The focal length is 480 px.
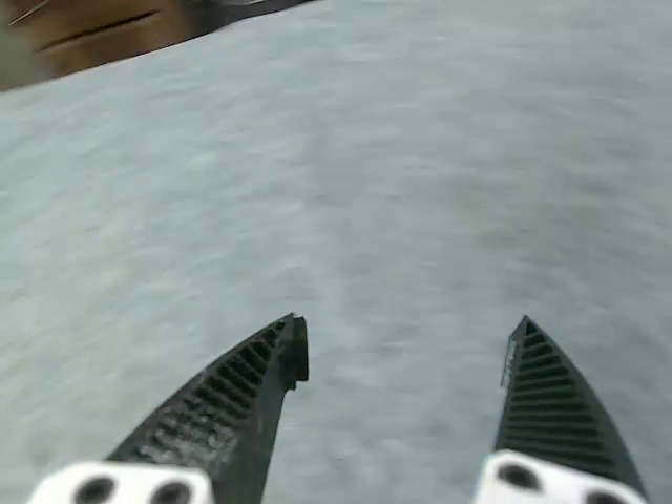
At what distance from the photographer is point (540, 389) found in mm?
96

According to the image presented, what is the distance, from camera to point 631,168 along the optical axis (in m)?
0.293

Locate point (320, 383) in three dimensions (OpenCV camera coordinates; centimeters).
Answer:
(-0.5, 8.1, 28.0)

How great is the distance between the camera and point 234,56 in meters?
0.349

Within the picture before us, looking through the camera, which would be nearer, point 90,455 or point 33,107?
point 90,455

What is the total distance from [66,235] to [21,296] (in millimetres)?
49

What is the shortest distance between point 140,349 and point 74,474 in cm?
23.9

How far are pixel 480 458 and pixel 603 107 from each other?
0.749ft

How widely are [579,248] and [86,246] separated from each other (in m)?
0.313

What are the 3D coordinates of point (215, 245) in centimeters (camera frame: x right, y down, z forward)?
(-7.4, -0.1, 31.0)

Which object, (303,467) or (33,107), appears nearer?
(303,467)

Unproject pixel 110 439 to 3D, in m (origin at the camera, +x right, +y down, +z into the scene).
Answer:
(-0.131, 0.115, 0.285)

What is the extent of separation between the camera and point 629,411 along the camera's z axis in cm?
26.1

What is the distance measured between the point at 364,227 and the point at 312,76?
0.386 ft

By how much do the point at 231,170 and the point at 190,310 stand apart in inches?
3.81

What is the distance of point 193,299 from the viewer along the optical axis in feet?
0.989

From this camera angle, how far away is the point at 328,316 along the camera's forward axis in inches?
11.42

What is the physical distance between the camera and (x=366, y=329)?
0.286 meters

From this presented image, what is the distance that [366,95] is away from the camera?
32.7 cm

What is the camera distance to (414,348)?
0.281 meters

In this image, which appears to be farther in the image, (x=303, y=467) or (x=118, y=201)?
(x=118, y=201)
